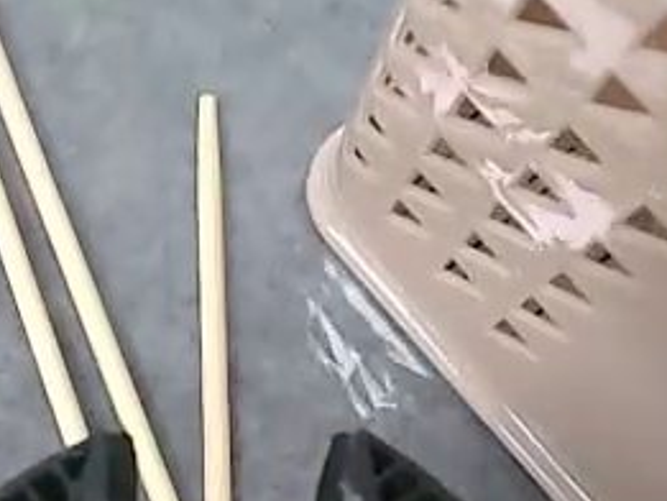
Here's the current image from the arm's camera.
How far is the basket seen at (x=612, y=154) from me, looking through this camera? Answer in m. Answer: Along the camera's viewing axis, the basket seen at (x=612, y=154) is 0.168m out.
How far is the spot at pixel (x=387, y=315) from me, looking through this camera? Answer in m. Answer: Along the camera's viewing axis, the spot at pixel (x=387, y=315) is 0.268m out.
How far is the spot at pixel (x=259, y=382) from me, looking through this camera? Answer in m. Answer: Along the camera's viewing axis, the spot at pixel (x=259, y=382) is 0.257m out.
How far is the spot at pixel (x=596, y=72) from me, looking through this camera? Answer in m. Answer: Along the camera's viewing axis, the spot at pixel (x=596, y=72) is 0.160m out.
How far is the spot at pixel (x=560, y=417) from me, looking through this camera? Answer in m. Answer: Along the camera's viewing axis, the spot at pixel (x=560, y=417) is 0.238m out.
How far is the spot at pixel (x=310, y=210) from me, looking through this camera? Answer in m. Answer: Along the camera's viewing axis, the spot at pixel (x=310, y=210) is 0.271m out.
